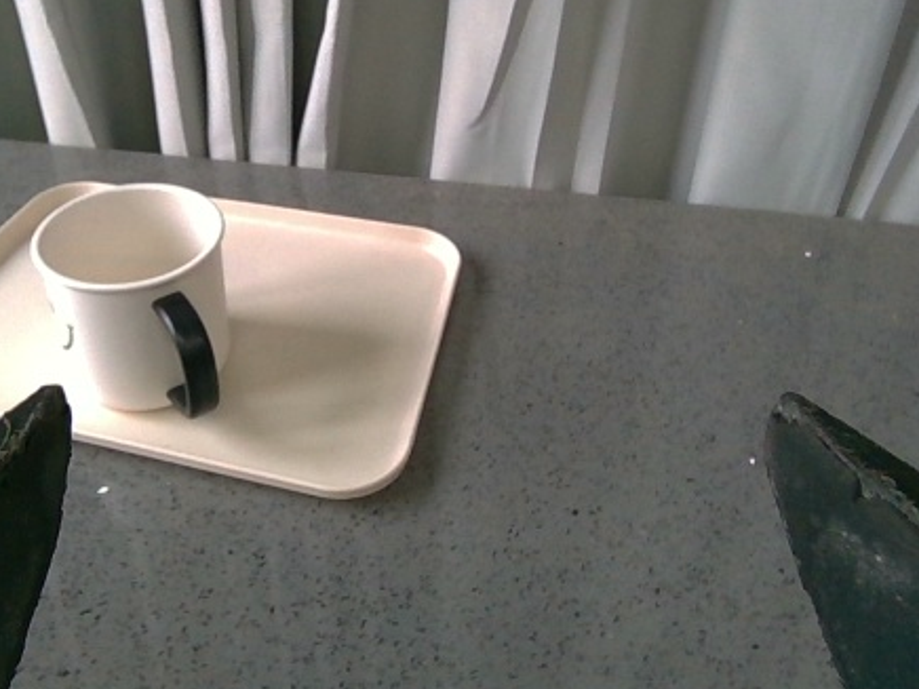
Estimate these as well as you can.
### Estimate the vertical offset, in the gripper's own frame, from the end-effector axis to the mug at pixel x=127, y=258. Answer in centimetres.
Down 17.9 cm

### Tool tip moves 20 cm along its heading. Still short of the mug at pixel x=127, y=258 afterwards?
Yes

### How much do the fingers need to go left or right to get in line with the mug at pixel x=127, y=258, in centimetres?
Left 13.3 cm

